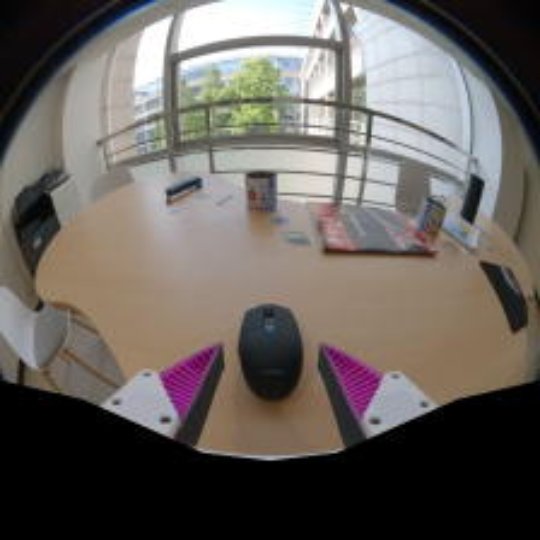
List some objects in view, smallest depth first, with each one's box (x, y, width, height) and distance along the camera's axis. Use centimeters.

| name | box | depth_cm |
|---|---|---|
| black computer mouse | [239, 304, 65, 96] | 18.2 |
| small paper card | [282, 231, 29, 15] | 38.8 |
| printed tin can | [417, 198, 29, 43] | 39.3 |
| red and black magazine | [306, 202, 130, 54] | 41.0 |
| printed tin can | [246, 171, 31, 41] | 43.1 |
| black stapler | [166, 176, 36, 26] | 60.8 |
| white chair | [89, 169, 44, 33] | 102.2 |
| white chair | [395, 159, 37, 60] | 113.5 |

